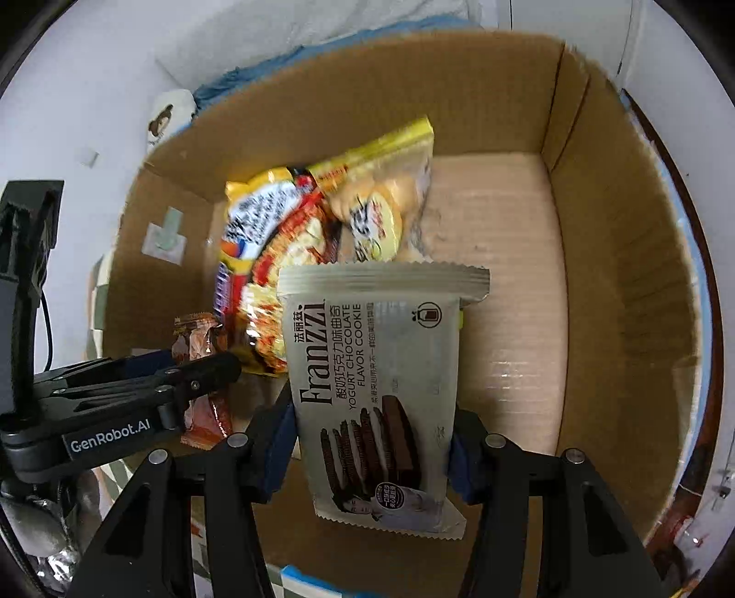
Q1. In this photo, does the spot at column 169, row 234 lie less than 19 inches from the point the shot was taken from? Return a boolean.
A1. true

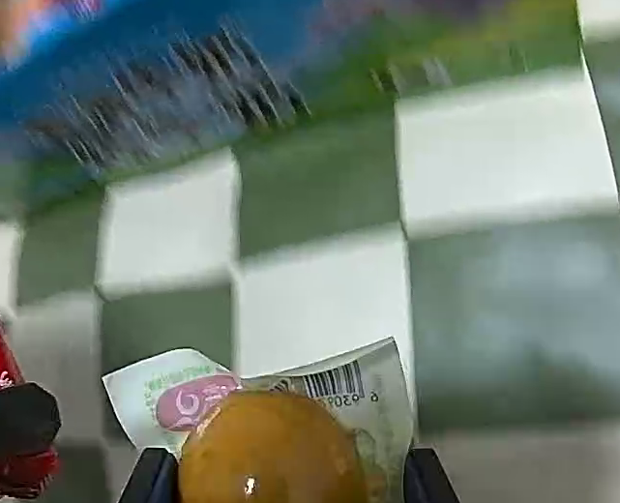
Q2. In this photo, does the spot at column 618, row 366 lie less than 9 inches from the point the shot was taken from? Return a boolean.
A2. true

